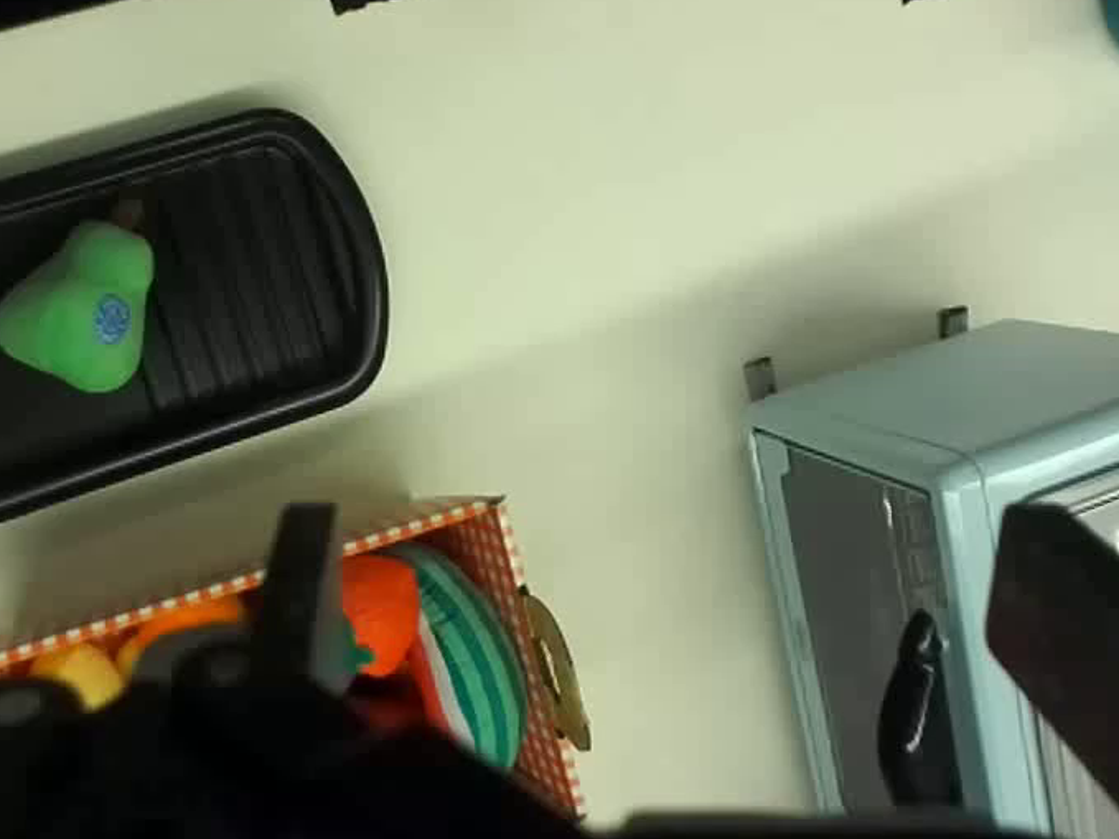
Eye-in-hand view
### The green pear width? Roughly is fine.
approximately 2 in

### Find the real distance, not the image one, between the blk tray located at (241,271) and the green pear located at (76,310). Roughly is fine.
approximately 4 in

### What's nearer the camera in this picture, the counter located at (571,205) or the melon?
the melon

